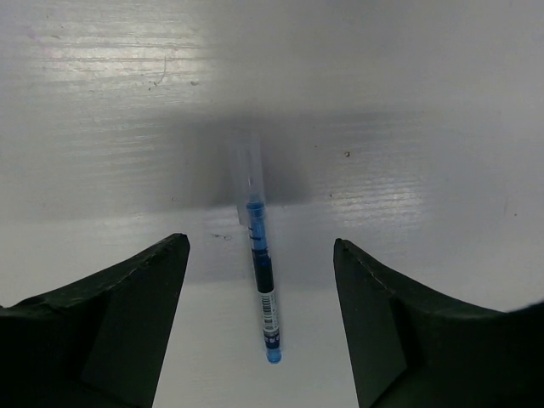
How far off is the surface at <503, 36> from whoever took this picture in mm? Reply in plain English. I'd say 149 mm.
What is the distance between the camera and the surface at <333, 144> in mm? Reply in plain English. 162 mm.
Looking at this photo, what's the depth of the surface at <495, 234> in mm? Reply in plain English. It's roughly 194 mm from the lens.
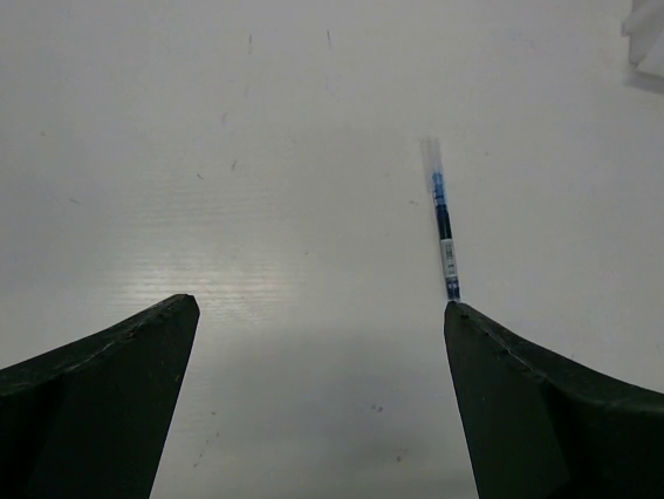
How far off is the surface at <267, 343> from whoever took this picture in mm? Reply in plain English. I'd say 333 mm.
What is the distance between the camera and the surface at <397, 161> in mm? Reply in plain English. 367 mm.
Looking at this photo, what's the depth of the surface at <449, 298> in mm? Reply in plain English. It's roughly 355 mm from the lens.
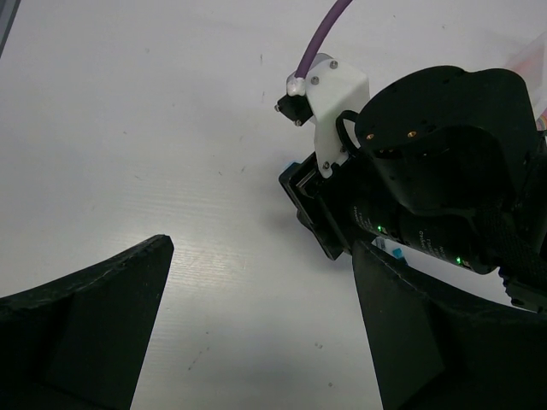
How far off is the surface at <412, 91> from whoever took this picture in mm? Reply in plain English. I'd say 156 mm.
What is the distance between the camera and the surface at <277, 261> in mm? Reply in plain English. 369 mm.
Looking at this photo, what's the depth of the surface at <517, 202> in mm? Reply in plain English. It's roughly 149 mm from the lens.
